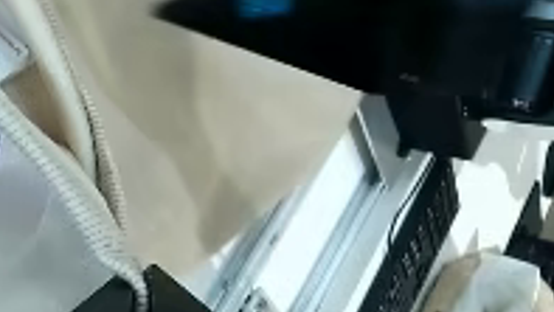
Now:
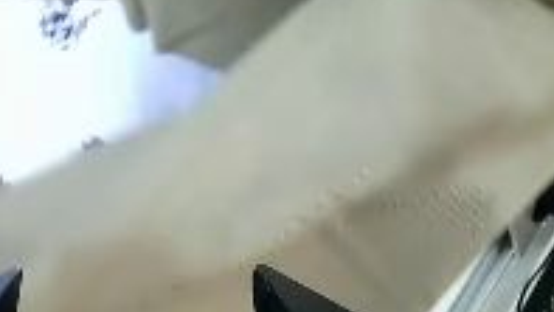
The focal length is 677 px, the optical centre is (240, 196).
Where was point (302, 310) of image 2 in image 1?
on the gripper
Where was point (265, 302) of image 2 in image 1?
on the gripper
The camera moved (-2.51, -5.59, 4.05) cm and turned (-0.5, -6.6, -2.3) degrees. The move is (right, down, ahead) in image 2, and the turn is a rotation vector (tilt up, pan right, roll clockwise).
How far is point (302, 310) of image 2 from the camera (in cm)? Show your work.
In image 1: it moves with the camera, so can't triangulate
Depth ≈ 13.4 cm
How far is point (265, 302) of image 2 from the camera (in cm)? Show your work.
In image 1: it moves with the camera, so can't triangulate
Depth ≈ 15.3 cm
